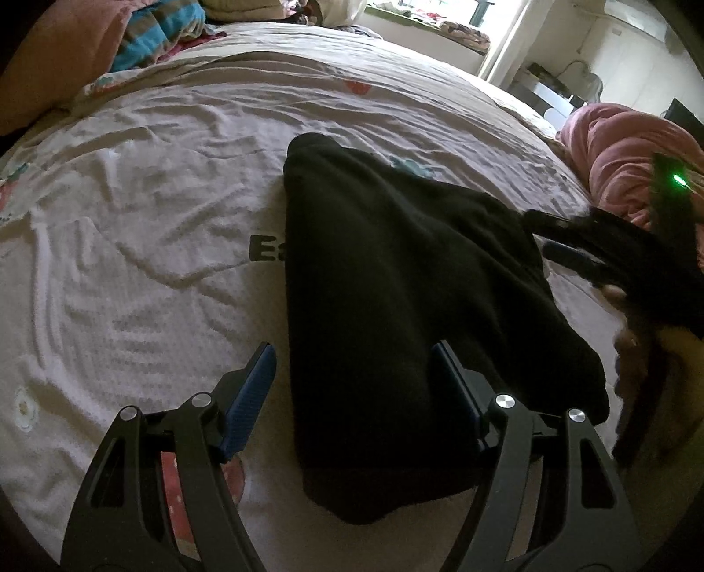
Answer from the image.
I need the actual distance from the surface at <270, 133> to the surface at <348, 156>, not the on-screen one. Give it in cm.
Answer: around 12.3 cm
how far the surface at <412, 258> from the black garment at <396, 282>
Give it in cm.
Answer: around 2.2 cm
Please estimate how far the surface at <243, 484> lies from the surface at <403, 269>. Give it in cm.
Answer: around 14.0 cm
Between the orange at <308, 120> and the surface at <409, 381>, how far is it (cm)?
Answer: I can't find the orange in this picture.
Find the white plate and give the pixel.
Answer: I don't see a white plate.
